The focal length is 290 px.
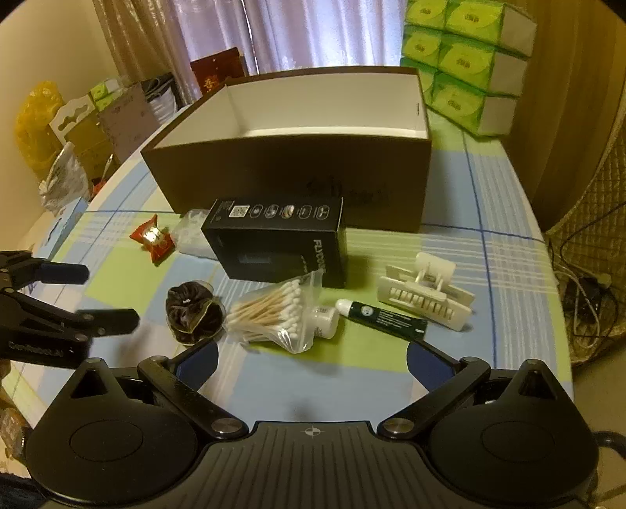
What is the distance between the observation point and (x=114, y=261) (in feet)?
1.198

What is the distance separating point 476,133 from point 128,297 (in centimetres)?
57.4

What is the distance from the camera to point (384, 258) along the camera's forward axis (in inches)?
11.80

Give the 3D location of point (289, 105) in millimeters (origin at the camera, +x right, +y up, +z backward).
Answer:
(-41, 290, -456)

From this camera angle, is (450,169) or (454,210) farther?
(450,169)

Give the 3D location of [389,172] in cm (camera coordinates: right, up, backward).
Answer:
(7.2, 9.1, -25.5)

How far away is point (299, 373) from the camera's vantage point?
238 millimetres

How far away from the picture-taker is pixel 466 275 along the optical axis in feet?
0.884

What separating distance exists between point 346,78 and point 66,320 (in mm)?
471

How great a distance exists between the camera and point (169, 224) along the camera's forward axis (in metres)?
0.393

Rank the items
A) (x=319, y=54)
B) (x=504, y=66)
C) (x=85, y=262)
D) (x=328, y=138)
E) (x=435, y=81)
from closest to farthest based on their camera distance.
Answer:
(x=328, y=138)
(x=504, y=66)
(x=85, y=262)
(x=435, y=81)
(x=319, y=54)

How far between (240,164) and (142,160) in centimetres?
42.4

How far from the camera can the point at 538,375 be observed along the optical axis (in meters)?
0.066

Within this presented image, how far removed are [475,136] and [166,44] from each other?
1669 mm

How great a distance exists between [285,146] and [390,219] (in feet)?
0.440

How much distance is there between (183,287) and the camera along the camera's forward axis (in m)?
0.269

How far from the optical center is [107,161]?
39.49 inches

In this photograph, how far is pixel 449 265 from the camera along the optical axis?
0.226 m

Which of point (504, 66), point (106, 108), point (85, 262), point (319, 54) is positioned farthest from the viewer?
point (319, 54)

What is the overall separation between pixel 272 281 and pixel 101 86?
1.538m

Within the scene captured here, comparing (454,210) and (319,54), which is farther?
(319,54)

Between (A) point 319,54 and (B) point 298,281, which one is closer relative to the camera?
(B) point 298,281

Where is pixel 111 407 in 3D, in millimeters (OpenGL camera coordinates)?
(-49, -34, -53)
